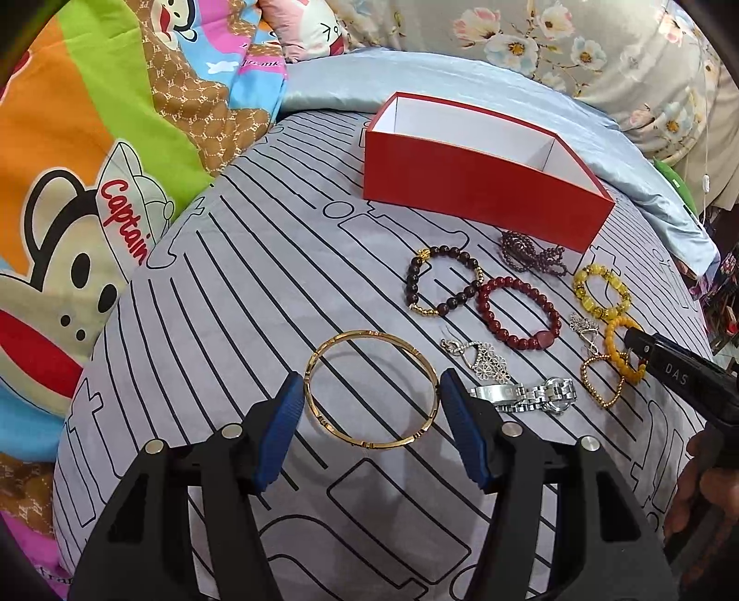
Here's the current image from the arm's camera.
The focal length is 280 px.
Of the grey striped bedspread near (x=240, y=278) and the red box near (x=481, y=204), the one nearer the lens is the grey striped bedspread.
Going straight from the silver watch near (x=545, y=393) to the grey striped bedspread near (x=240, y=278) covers 21.3 cm.
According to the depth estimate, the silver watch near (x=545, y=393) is 14.1 cm from the camera.
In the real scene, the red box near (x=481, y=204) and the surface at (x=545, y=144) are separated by 21.1 cm, point to point.
